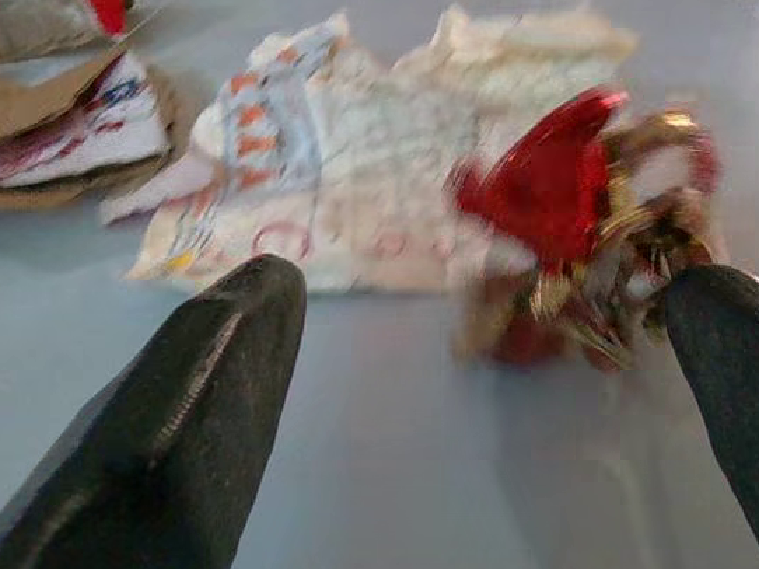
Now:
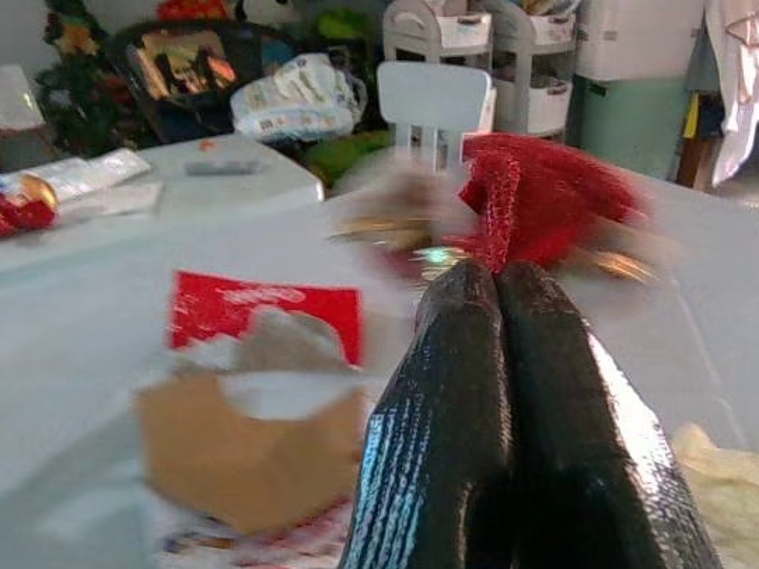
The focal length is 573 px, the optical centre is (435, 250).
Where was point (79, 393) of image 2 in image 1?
out of view
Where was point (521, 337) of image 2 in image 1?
on the gripper
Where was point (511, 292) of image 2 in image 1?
on the gripper
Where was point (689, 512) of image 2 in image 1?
on the gripper
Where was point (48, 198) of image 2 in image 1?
out of view
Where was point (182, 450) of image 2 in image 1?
out of view
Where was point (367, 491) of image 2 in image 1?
on the gripper
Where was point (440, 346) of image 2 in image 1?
on the gripper
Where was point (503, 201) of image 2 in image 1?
out of view
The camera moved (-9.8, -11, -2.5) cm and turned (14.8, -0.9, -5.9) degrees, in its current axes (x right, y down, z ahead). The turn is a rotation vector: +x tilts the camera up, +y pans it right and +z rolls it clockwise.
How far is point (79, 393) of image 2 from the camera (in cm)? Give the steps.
Match in image 1: out of view, so can't triangulate
Estimated depth ≈ 32.1 cm
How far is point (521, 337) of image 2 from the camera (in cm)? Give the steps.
Match in image 1: it moves with the camera, so can't triangulate
Estimated depth ≈ 7.3 cm
